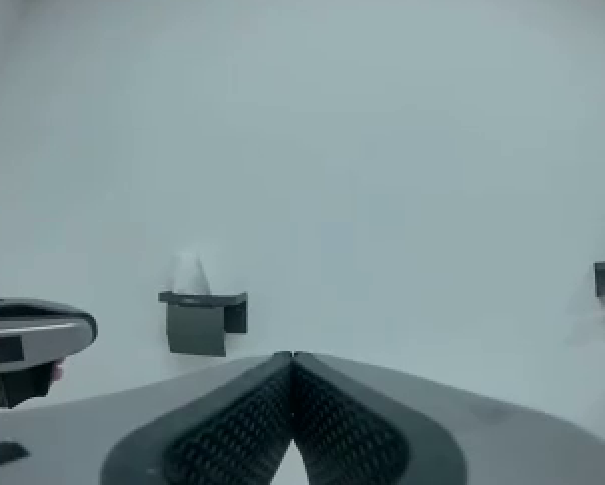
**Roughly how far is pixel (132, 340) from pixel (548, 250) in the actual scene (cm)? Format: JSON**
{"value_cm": 117.4}

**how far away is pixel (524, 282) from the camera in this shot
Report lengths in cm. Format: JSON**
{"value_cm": 71.8}

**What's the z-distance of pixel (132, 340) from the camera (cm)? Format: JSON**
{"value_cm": 73.6}

